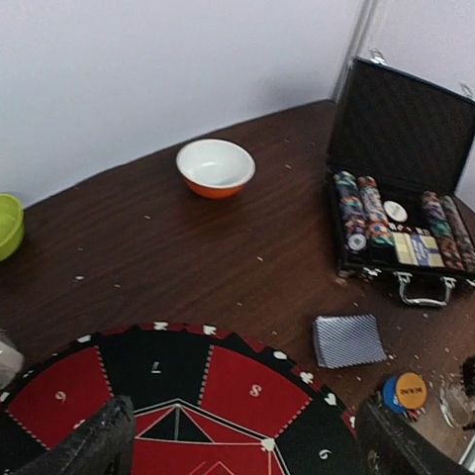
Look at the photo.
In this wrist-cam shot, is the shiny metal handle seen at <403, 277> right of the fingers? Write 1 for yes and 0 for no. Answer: 1
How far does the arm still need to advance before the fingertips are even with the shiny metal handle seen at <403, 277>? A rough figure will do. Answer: Around 34 cm.
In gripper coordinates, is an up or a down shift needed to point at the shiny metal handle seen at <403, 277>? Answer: Down.
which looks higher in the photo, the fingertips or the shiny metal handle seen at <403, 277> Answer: The shiny metal handle seen at <403, 277>.
